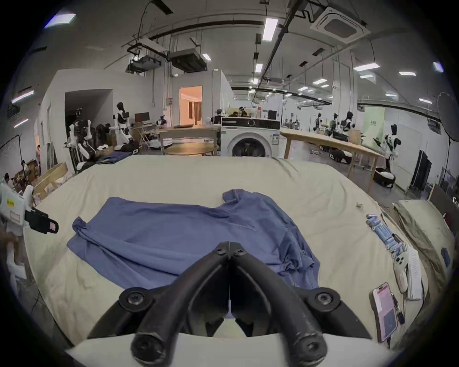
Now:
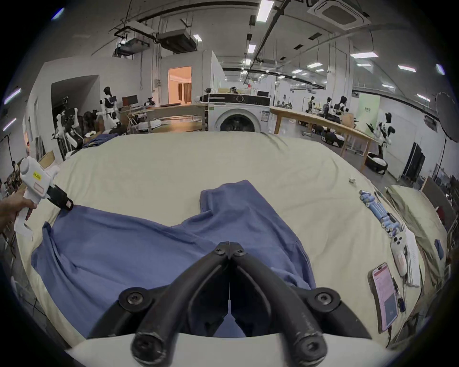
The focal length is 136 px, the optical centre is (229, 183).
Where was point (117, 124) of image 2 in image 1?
[130, 139]
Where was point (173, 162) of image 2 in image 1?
[192, 190]
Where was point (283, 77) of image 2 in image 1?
[290, 95]
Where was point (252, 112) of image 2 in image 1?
[262, 136]
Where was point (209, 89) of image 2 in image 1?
[219, 111]
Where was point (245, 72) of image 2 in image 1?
[253, 91]
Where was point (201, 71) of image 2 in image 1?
[211, 91]
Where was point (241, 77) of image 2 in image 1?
[249, 96]
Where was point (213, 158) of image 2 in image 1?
[230, 187]
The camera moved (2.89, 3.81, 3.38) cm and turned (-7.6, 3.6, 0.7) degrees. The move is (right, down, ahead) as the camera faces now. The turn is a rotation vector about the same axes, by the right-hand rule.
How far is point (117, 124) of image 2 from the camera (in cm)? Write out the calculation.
Match in image 1: (130, 139)
Lens distortion: too large to triangulate
Depth ≈ 255.6 cm
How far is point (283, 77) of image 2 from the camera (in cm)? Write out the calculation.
Match in image 1: (290, 95)
Lens distortion: too large to triangulate
Depth ≈ 550.2 cm
